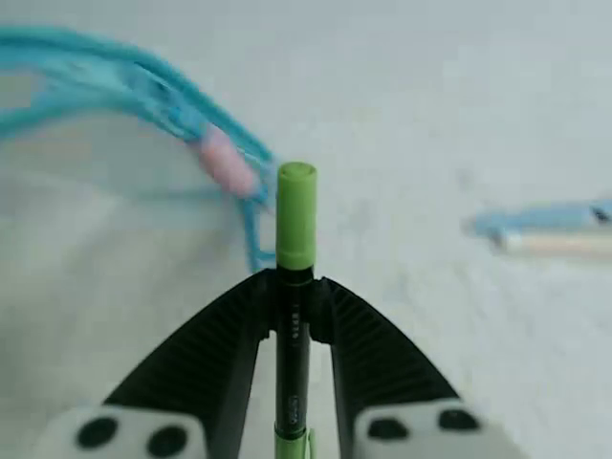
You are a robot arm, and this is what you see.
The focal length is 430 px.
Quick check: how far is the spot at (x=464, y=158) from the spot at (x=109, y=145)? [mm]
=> 310 mm.
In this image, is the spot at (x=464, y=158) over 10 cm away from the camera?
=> Yep.
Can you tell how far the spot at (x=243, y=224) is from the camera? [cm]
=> 33.9 cm.
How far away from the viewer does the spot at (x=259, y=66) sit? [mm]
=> 389 mm.
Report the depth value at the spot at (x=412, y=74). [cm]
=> 34.9 cm.
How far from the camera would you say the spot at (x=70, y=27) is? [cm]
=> 48.0 cm.
